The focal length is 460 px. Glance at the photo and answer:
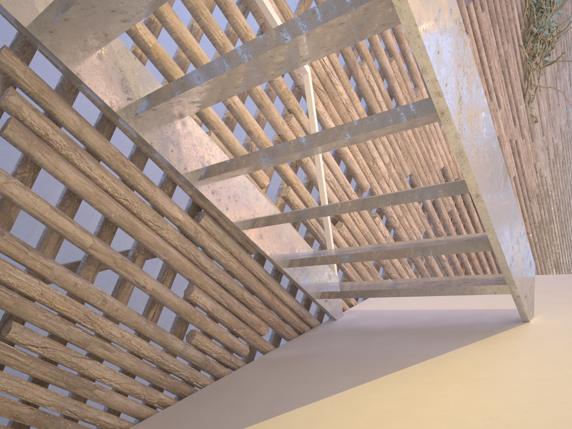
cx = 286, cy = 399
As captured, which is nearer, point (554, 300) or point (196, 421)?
point (196, 421)

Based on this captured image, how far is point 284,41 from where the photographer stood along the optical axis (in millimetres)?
570

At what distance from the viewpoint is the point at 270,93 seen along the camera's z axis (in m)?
1.18

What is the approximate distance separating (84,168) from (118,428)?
459 mm

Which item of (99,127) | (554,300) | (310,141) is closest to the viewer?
(310,141)

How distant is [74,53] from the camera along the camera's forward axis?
717mm

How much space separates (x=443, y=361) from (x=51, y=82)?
245cm

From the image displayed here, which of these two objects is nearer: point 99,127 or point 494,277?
point 99,127

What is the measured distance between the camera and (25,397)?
746 mm

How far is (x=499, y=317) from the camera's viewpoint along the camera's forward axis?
1101 mm

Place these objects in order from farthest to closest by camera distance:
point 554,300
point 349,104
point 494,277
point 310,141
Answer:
point 349,104 → point 554,300 → point 494,277 → point 310,141

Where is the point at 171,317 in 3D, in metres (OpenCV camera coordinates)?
(-0.72, -0.51, 2.89)

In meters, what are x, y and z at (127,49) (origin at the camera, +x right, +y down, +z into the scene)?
(-0.27, -0.59, 0.78)

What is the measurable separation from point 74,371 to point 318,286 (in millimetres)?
1781

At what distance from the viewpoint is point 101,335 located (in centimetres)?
85

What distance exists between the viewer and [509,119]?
8.25ft

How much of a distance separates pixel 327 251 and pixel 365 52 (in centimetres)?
72

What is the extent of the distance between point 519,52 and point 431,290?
2.47 m

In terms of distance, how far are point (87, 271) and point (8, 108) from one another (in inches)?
10.4

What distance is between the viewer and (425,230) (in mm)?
1874

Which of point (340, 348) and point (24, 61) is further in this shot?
point (340, 348)

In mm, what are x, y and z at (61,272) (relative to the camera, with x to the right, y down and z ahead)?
(-373, -211, 762)

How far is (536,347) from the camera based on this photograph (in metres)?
0.89
